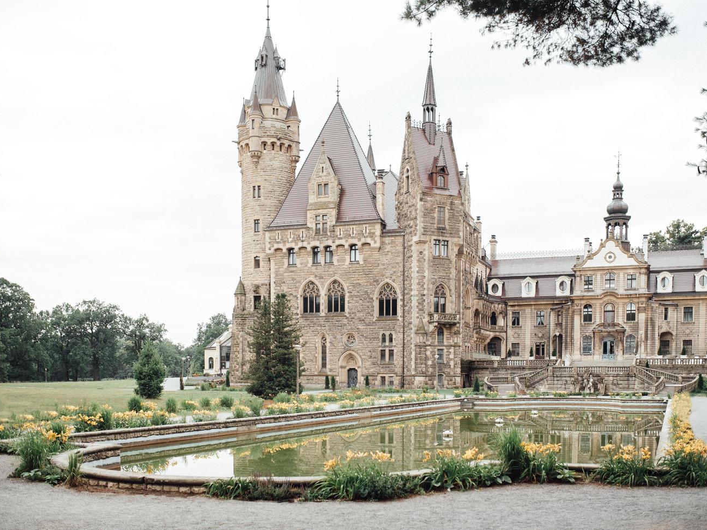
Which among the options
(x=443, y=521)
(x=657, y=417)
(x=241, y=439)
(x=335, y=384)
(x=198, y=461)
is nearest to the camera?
(x=443, y=521)

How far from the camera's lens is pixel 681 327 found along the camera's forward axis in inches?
2342

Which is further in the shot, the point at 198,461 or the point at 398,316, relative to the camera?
the point at 398,316

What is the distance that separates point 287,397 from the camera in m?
29.6

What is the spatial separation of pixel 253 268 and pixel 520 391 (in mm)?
23867

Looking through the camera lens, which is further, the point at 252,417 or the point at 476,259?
the point at 476,259

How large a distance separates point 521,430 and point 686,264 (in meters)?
45.6

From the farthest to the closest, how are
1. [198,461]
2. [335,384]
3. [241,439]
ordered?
[335,384] > [241,439] > [198,461]

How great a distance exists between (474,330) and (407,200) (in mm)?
13882

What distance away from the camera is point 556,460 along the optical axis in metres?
11.6

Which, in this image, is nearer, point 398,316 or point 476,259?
point 398,316

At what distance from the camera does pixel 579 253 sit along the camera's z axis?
228ft

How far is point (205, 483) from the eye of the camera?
10.8m

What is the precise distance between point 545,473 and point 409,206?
134 feet

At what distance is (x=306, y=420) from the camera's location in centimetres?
2364

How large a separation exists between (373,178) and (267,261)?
10.8 metres

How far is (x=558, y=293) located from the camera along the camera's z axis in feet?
213

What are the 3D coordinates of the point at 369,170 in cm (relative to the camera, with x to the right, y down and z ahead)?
(128, -771, 5651)

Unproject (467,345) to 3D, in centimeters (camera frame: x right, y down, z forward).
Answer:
(907, 640, 5505)

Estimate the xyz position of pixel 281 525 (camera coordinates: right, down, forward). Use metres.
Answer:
(-0.87, 3.18, 8.53)

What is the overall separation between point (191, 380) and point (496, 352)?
32.0 metres

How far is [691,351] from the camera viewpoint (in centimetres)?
5878

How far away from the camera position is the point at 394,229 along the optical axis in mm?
52330
